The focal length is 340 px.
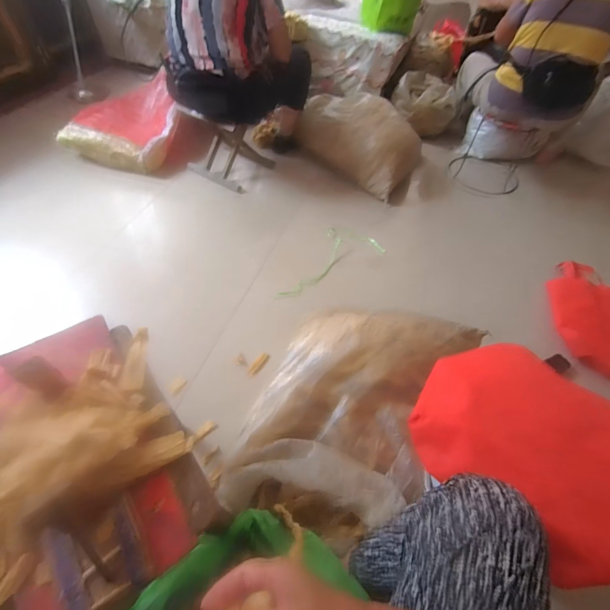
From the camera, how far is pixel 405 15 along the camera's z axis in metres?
1.59

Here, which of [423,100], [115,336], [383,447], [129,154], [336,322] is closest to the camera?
[115,336]

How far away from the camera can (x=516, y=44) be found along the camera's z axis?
1269 millimetres

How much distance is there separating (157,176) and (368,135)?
3.140 ft

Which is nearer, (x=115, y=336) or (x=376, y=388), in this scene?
(x=115, y=336)

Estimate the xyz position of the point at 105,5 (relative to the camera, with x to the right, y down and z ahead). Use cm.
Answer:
(-115.3, -173.0, 193.9)

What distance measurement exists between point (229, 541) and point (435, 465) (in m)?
0.37

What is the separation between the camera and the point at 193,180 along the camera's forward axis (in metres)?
1.54

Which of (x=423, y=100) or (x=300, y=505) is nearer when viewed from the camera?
(x=300, y=505)

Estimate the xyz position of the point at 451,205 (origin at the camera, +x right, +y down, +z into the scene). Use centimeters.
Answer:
(69.8, -47.3, 160.2)

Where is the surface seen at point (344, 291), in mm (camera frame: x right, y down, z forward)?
(140, -46, 1188)

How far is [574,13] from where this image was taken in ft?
3.73

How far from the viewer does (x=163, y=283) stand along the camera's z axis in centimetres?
125.5

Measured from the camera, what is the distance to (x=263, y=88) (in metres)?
1.31

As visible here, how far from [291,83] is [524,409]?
1.43m

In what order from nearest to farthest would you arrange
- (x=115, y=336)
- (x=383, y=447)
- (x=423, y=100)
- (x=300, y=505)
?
(x=115, y=336)
(x=300, y=505)
(x=383, y=447)
(x=423, y=100)

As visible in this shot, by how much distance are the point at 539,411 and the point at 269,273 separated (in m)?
0.90

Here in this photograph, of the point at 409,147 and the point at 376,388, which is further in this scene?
the point at 409,147

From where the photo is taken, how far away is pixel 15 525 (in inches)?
14.03

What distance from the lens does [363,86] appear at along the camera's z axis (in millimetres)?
1752

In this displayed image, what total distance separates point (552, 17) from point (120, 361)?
66.82 inches

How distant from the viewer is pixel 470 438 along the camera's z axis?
0.57 meters

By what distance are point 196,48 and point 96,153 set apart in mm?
703
